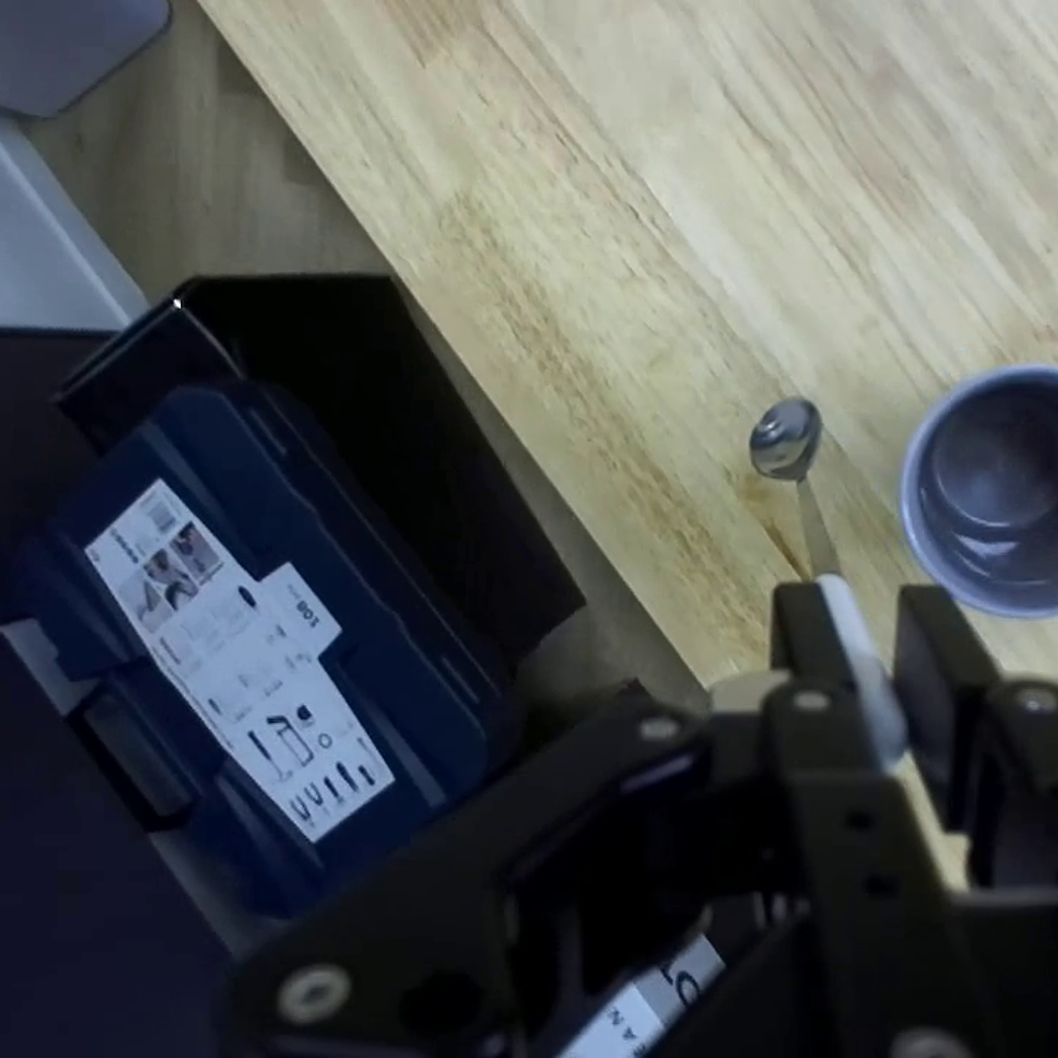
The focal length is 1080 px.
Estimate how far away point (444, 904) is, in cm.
9.3
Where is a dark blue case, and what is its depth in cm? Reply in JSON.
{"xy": [234, 445], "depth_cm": 79.7}
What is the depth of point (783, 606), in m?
0.158
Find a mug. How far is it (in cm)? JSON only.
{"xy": [1030, 490], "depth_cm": 45.2}
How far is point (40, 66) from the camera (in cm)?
124.5
